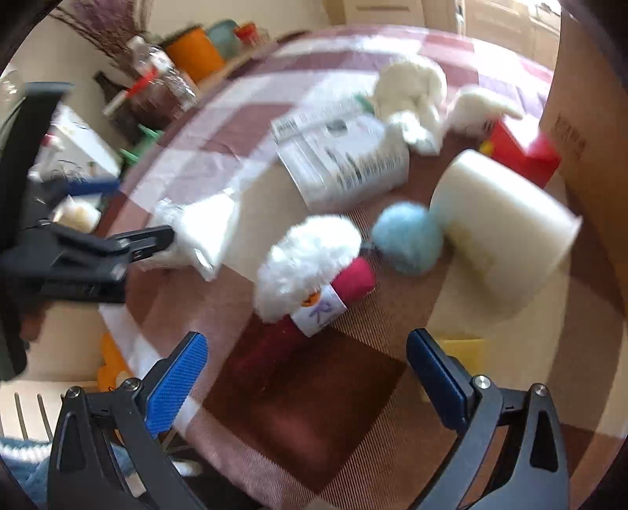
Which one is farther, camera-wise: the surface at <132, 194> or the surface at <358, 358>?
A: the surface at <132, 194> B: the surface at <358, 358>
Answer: A
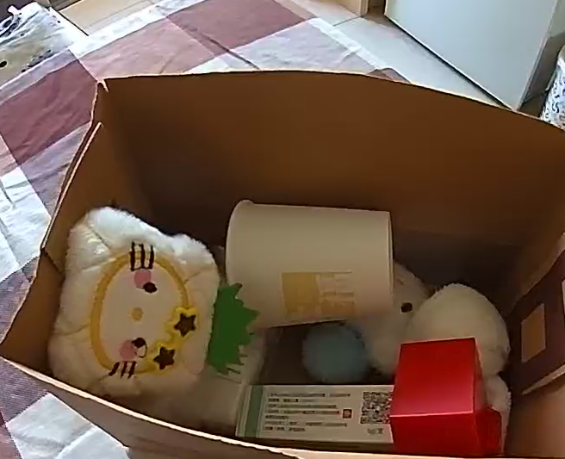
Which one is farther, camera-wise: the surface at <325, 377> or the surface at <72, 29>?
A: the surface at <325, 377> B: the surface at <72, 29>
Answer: B
